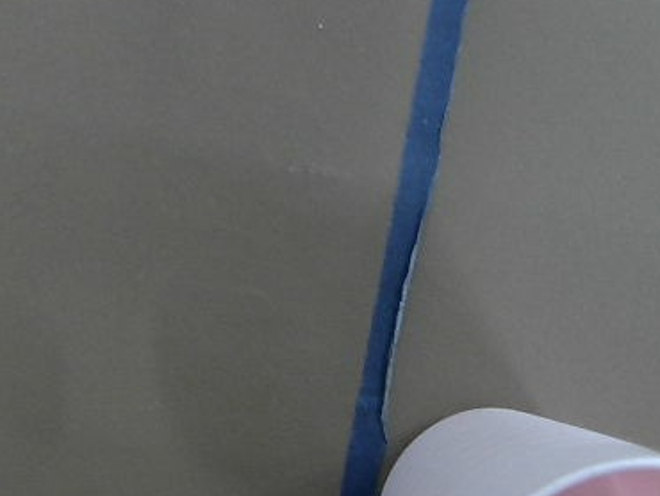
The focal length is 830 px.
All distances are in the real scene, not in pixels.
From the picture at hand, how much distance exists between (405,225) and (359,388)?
44 millimetres

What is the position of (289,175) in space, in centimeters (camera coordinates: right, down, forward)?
(-1.0, -1.9, 21.2)

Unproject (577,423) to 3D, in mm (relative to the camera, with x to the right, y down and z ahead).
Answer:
(67, 47, 224)

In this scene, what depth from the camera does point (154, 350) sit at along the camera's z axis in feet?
0.687

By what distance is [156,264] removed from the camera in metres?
0.209

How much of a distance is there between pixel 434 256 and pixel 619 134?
62mm

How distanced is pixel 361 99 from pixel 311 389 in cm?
7.6

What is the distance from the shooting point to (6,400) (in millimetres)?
206

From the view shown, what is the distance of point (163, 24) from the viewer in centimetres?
20.7

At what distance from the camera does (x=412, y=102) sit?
21.5 centimetres

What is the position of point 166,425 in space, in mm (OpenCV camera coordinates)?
(-40, 44, 211)

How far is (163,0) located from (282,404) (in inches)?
4.17

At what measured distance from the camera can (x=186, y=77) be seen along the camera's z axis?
20.8 cm

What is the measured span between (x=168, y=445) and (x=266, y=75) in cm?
9.5

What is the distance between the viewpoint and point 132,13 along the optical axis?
20.6 centimetres

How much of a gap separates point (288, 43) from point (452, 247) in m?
0.068

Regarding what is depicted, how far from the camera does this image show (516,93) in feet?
0.719

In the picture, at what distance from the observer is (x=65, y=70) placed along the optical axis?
20.4 cm
